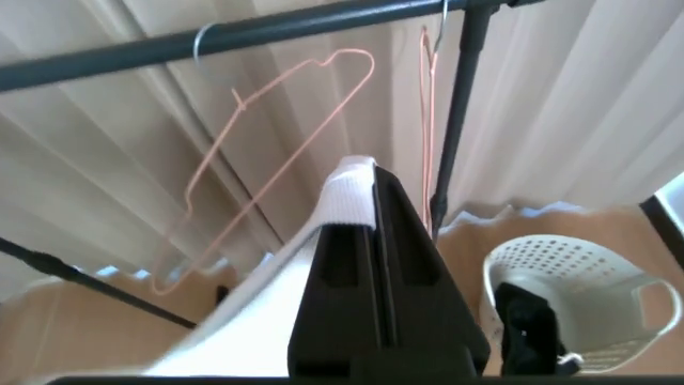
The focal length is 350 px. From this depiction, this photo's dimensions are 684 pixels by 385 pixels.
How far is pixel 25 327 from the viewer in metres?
1.485

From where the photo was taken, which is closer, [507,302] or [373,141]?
[373,141]

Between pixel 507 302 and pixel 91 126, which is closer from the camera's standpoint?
pixel 91 126

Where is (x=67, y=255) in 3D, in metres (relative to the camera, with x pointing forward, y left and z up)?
(1.247, 0.995, -0.227)

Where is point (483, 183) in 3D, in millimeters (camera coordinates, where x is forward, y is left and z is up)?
(1115, -459, 30)

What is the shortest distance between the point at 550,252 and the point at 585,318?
0.822ft

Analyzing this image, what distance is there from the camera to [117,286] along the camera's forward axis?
149.6cm

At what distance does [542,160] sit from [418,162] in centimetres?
38.5

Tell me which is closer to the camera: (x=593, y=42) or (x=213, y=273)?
(x=593, y=42)

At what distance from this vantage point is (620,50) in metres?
0.710

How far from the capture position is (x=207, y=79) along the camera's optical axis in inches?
25.68

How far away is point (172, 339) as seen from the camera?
4.466 ft

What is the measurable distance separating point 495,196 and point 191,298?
1.253 meters

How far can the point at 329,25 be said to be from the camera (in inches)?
11.21

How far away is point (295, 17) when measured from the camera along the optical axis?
11.31 inches

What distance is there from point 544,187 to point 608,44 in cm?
59.4

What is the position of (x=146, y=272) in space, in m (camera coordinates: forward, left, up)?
(1.448, 0.816, -0.334)

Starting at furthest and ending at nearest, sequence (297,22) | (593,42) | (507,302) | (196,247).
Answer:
(196,247) > (507,302) > (593,42) > (297,22)

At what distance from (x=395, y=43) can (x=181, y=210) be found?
775mm

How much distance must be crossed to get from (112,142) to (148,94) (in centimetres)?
18.6

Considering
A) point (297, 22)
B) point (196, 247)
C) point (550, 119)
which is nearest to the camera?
point (297, 22)

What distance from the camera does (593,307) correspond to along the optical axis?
107.7 centimetres

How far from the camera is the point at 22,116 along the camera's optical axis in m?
0.683
